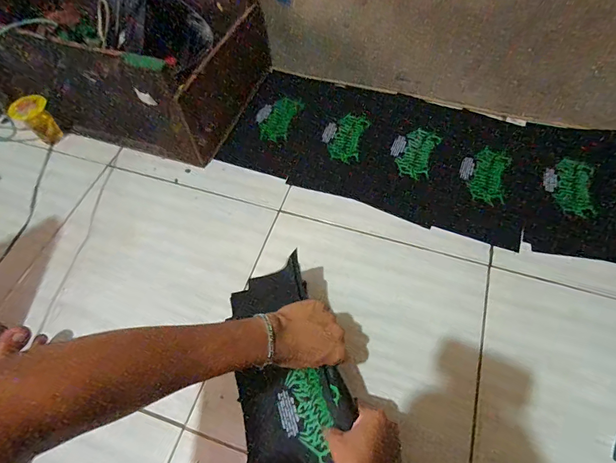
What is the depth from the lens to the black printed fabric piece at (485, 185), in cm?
76.9
